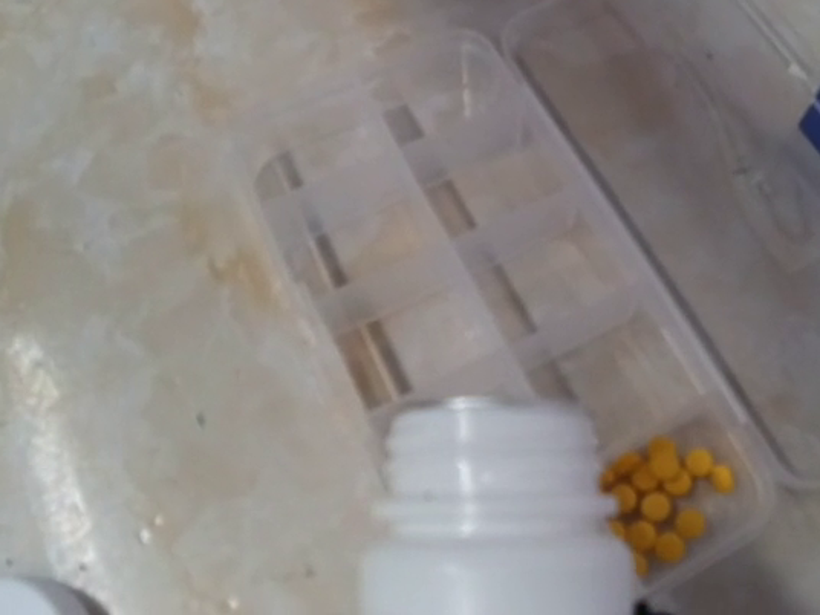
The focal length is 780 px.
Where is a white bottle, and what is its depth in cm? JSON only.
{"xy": [494, 511], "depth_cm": 7.9}
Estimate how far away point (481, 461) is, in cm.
8.1
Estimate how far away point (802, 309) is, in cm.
17.0
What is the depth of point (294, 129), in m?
0.189
